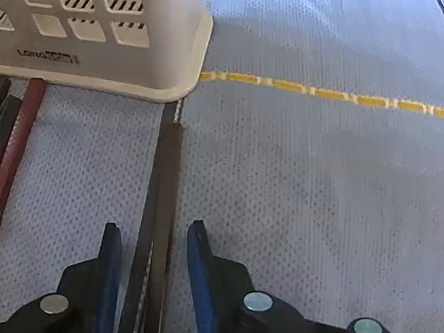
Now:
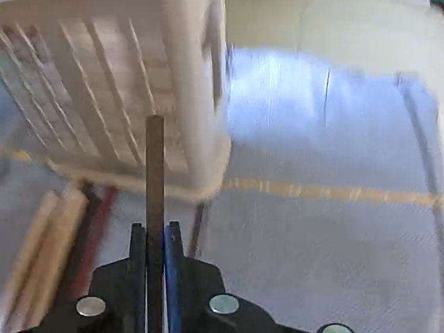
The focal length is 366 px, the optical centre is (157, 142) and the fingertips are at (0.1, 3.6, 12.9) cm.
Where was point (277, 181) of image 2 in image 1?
[281, 78]
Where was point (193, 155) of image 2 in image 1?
[159, 29]
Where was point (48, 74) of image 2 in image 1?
out of view
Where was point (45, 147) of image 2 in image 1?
out of view
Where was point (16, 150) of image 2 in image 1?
out of view
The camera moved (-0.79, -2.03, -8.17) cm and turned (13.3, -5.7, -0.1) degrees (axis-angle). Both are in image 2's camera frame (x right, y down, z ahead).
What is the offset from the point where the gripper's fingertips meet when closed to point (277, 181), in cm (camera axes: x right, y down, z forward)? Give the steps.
Match in image 1: (281, 78)
Lens distortion: small
Corrected for the turn = (281, 78) rotated by (-13.3, 5.7, 0.1) degrees = (321, 163)
Parallax in x = 321 − 277 = 44 px
Pixels from centre = 321 − 157 = 164 px
Depth = (focal length × move right − pixels from centre × move ahead) ÷ parallax = (366 × (-0.79) − 164 × (-8.17)) ÷ 44 = (-289.14 − (-1339.88)) ÷ 44 = 1050.74 ÷ 44 = 23.9 cm
Right of the camera ≈ 8.2 cm
Down from the camera ≈ 2.6 cm
From the fingertips = (right, down, depth) − fingertips = (8.2, 2.6, 23.9) − (0.1, 3.6, 12.9) = (8.1, -1.0, 11.0) cm
If I closed now, would that point be between the fingertips? no
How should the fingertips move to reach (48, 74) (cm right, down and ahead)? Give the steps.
Match in image 1: out of view, so can't triangulate
Depth ≈ 19.6 cm
Right of the camera ≈ -6.1 cm
Down from the camera ≈ -3.8 cm
From the fingertips = (right, down, depth) − fingertips = (-6.1, -3.8, 19.6) − (0.1, 3.6, 12.9) = (-6.2, -7.4, 6.7) cm
If I closed now, would that point be between the fingertips? no
